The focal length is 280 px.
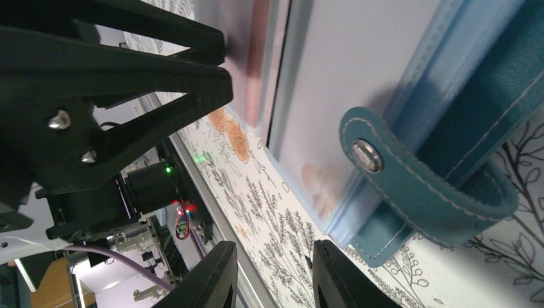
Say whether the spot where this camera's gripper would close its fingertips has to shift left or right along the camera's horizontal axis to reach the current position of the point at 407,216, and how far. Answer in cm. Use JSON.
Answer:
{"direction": "right", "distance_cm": 3.2}

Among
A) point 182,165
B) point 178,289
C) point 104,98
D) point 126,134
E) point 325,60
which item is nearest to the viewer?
point 178,289

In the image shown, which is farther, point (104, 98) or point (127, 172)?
point (127, 172)

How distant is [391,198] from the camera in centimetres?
6.8

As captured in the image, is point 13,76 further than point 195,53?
No

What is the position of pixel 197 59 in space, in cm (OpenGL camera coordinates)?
(-3.7, 4.7, -13.3)

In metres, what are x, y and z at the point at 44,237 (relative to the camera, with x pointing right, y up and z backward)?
(-0.239, -0.084, -0.285)

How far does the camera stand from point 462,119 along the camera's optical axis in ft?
0.21

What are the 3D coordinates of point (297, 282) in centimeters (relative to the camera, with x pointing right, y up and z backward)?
(1.6, -8.6, -18.8)

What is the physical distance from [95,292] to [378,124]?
14.737 ft

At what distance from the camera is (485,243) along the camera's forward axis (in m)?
0.07

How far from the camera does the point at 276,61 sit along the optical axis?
0.340ft

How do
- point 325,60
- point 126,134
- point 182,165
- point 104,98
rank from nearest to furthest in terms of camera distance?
1. point 325,60
2. point 126,134
3. point 104,98
4. point 182,165

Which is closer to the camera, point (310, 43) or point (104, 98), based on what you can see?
point (310, 43)

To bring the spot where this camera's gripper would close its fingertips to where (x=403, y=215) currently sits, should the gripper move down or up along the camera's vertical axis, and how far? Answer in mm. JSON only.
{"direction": "up", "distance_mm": 19}

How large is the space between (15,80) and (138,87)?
0.03 metres

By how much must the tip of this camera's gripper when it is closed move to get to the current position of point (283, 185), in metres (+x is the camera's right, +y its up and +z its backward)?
(0.004, 0.017, -0.064)

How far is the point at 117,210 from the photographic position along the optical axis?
322 millimetres

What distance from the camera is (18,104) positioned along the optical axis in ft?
0.27

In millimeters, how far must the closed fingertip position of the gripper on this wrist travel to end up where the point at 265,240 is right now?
123

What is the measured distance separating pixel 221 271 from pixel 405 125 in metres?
0.06

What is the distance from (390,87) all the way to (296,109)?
4.1 cm

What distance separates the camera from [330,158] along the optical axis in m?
0.09

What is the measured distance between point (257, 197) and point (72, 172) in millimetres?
115

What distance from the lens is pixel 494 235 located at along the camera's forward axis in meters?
0.07

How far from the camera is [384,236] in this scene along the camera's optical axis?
0.319 ft

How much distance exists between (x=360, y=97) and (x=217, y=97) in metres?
0.06
